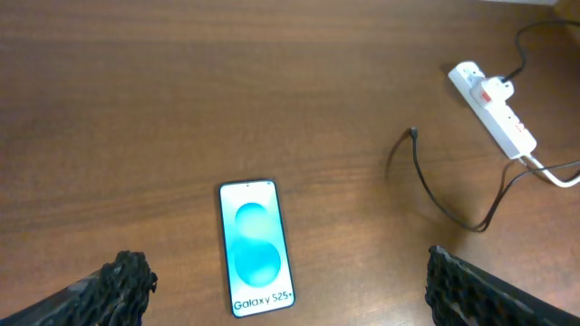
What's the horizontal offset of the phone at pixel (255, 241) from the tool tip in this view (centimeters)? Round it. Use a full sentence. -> The lateral shift required before the jaws line up with the phone at pixel (255, 241) is 4 cm left.
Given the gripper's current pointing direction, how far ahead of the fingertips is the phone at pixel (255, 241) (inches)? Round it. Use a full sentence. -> In the gripper's forward direction, the gap from the tips to the phone at pixel (255, 241) measures 8 in.
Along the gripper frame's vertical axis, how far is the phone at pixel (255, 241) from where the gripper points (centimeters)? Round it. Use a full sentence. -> The up/down move of the end effector in its own frame that lines it up with the phone at pixel (255, 241) is 17 cm down.
